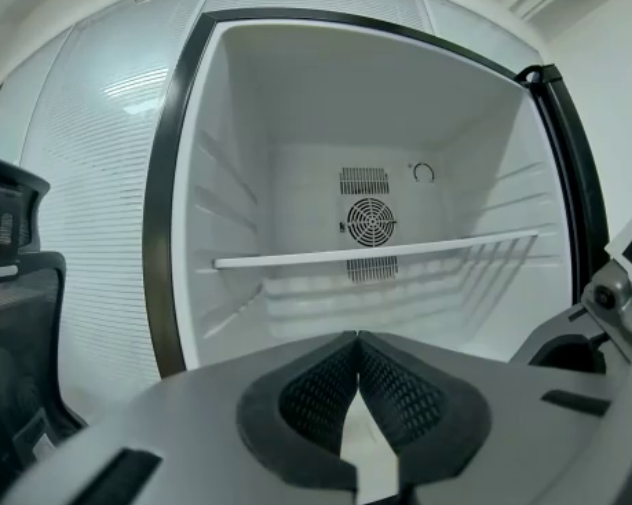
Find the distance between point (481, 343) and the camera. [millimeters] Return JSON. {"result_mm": 288}
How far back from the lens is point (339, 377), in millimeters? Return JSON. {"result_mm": 91}
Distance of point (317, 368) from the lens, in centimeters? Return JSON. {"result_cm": 7.7}
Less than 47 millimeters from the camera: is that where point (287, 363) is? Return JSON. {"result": false}
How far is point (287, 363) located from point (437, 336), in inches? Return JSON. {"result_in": 14.4}
